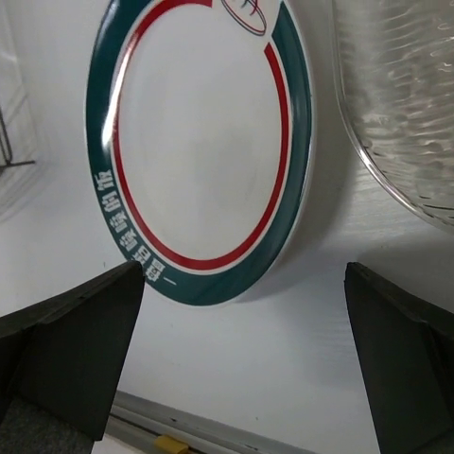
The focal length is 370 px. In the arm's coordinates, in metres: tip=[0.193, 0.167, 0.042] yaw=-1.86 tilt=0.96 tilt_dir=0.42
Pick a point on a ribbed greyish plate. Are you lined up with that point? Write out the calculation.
Ribbed greyish plate: at (445, 79)
Going straight down, the gripper lands at: (264, 264)
Error right in the image ~ 0.061 m
Error up in the image ~ 0.070 m
Image right, in the arm's axes = (cos(yaw), sin(yaw)) = (cos(-1.86), sin(-1.86)) = (-0.285, -0.958)
Image up, in the arm's axes = (-sin(yaw), cos(yaw)) = (0.958, -0.285)
Move = error right * image right + error up * image up = 0.061 * (-0.285, -0.958) + 0.070 * (0.958, -0.285) = (0.050, -0.078) m
Goal = tip + move = (0.193, 0.167) + (0.050, -0.078) = (0.243, 0.089) m
Distance to move = sqrt(0.050**2 + (-0.078)**2) = 0.093 m
Lined up (within 0.02 m)? 0.093 >= 0.02, so no
